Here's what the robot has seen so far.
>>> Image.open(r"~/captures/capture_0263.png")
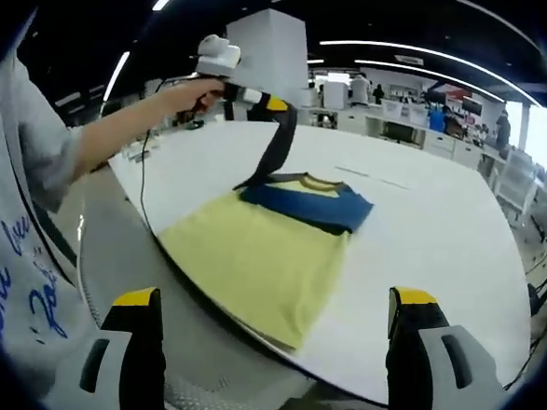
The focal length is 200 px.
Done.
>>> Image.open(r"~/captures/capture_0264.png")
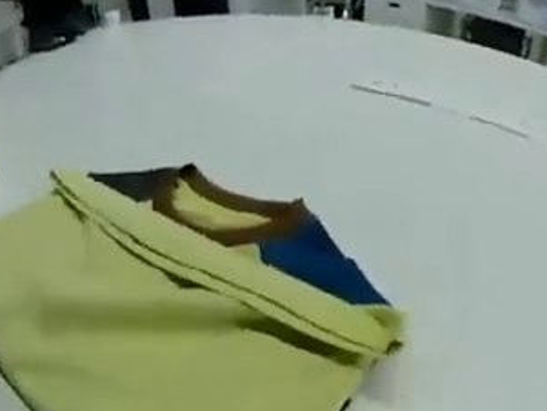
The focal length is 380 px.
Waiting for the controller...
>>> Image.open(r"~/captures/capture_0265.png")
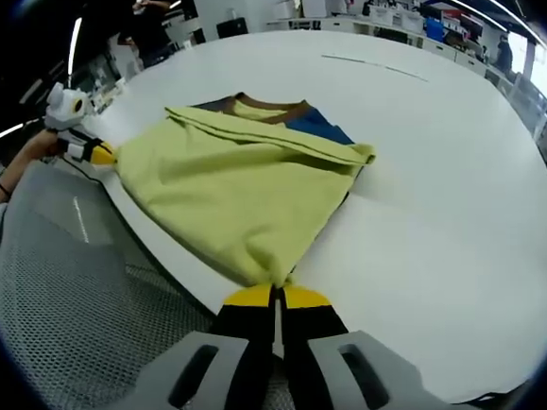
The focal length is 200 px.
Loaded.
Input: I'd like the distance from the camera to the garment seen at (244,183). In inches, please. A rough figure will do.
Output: Estimated at 7 inches.
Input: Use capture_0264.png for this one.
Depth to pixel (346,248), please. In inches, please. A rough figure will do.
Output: Maybe 11 inches.
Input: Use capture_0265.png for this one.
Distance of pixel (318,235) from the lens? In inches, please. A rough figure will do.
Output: It's 6 inches away.
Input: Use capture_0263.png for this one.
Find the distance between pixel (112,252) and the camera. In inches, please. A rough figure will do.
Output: Its depth is about 14 inches.
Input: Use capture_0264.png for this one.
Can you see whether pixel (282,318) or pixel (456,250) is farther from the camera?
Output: That would be pixel (456,250).
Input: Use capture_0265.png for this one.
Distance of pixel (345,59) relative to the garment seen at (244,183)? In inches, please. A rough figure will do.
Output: It comes to 18 inches.
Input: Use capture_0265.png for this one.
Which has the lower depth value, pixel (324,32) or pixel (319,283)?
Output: That's pixel (319,283).
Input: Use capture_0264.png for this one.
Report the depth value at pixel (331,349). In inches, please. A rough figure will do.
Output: The camera is 7 inches from pixel (331,349).
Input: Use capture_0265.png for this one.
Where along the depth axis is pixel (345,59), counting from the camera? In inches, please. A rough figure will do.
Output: 15 inches or so.
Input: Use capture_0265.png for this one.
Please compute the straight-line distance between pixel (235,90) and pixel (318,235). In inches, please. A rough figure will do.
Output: About 13 inches, straight-line.
